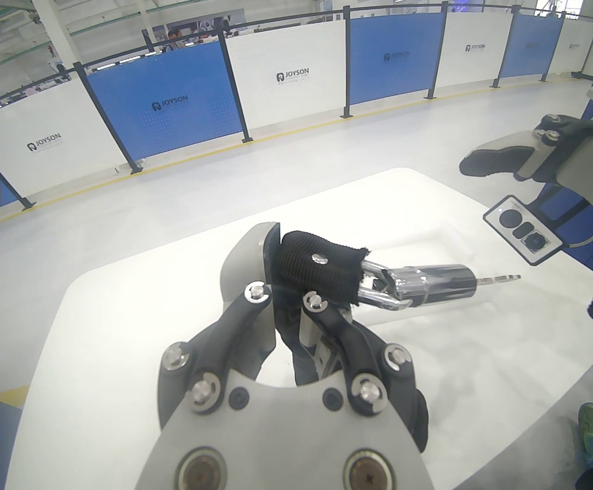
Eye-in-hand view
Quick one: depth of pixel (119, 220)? It's 6.6ft away.
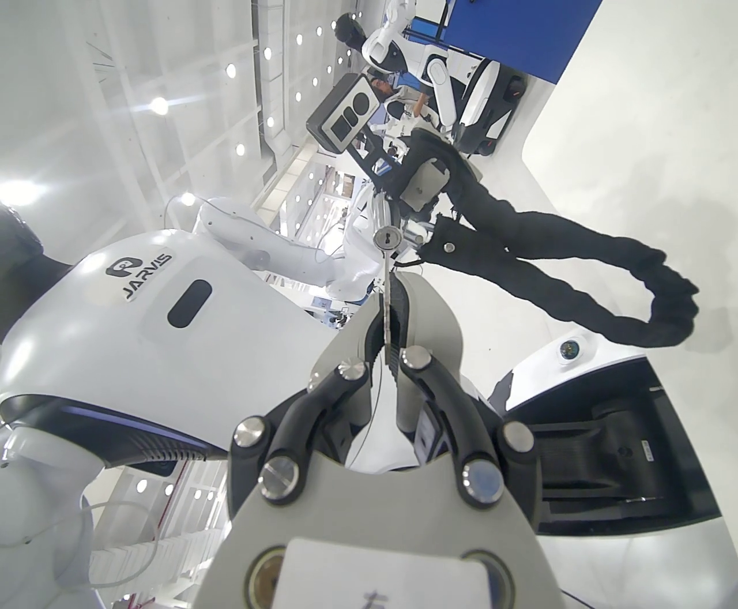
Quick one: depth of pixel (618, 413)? It's 2.0ft away.
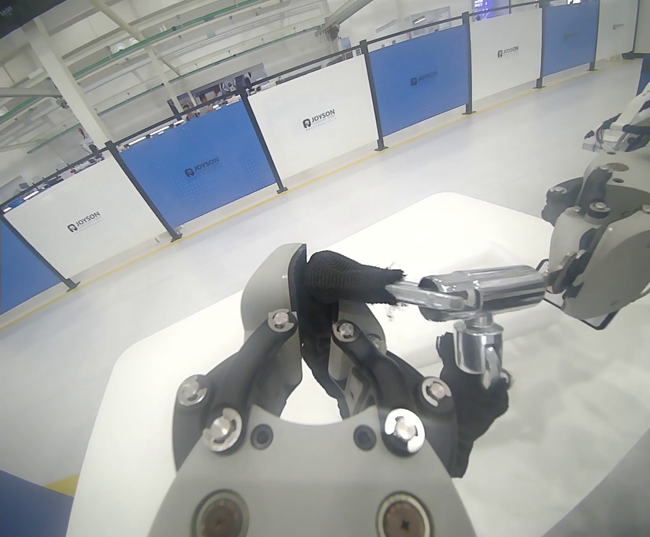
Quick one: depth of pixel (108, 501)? It's 1.1ft away.
